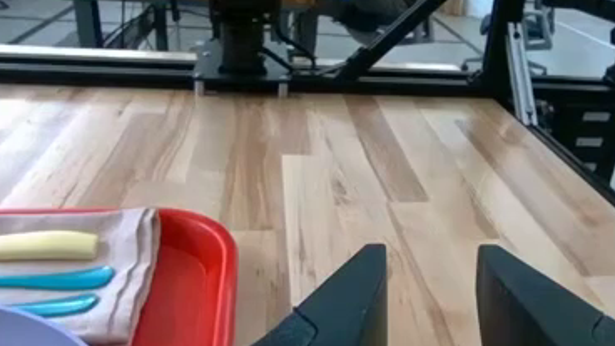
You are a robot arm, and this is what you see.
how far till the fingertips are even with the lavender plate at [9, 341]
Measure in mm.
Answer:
125 mm along the approach axis.
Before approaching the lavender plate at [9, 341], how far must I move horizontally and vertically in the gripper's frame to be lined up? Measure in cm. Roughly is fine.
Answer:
Go 20 cm to the left and 11 cm down.
